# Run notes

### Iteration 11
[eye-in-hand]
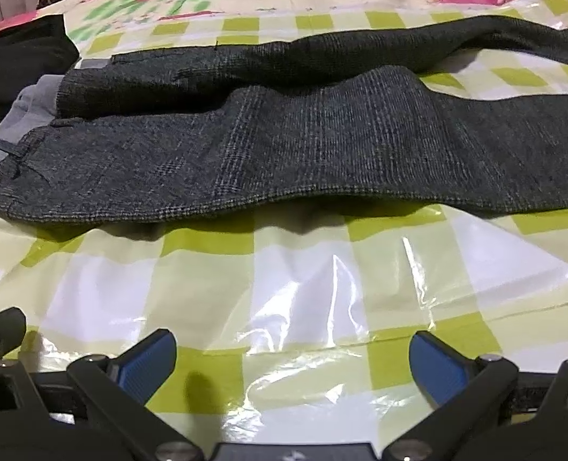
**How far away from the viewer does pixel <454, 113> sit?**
That's 0.313 m.

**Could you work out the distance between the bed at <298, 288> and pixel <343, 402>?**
It comes to 0.064 m.

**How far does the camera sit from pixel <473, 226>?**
0.200 m from the camera.


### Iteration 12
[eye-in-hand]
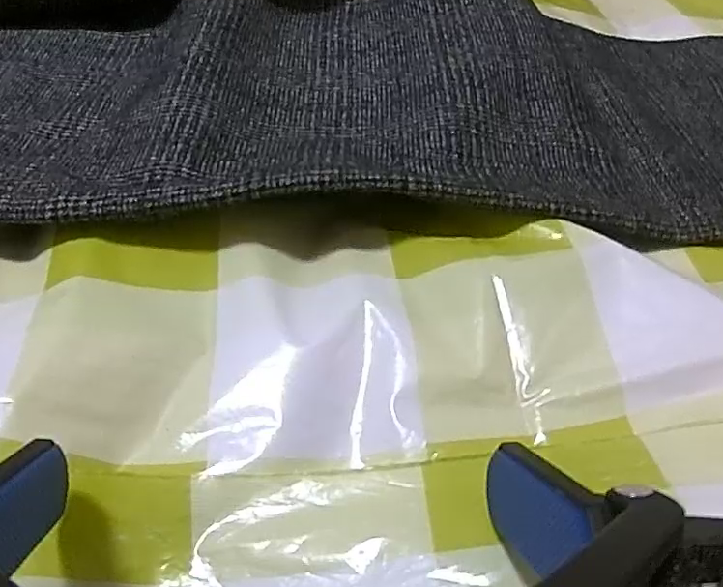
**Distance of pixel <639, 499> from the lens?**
Maybe 0.093 m.

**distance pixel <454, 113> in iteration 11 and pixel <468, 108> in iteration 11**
About 0.030 m.

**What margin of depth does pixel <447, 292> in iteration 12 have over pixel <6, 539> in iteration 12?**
Depth difference is 0.114 m.

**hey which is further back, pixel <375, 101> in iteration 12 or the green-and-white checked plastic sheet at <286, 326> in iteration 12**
It's pixel <375, 101> in iteration 12.

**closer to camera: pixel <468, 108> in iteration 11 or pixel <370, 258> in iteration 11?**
Pixel <370, 258> in iteration 11 is nearer.

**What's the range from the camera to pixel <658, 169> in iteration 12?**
Its depth is about 0.275 m.

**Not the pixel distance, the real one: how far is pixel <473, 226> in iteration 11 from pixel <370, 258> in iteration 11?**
Best guess: 0.060 m.

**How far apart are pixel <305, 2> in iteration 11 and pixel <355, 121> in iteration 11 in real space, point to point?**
0.450 m

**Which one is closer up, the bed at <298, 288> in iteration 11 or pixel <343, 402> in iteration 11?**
Pixel <343, 402> in iteration 11, by the look of it.

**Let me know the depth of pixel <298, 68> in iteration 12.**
The depth is 0.305 m.

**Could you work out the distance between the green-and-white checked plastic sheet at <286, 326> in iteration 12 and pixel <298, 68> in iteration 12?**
About 0.150 m, straight-line.

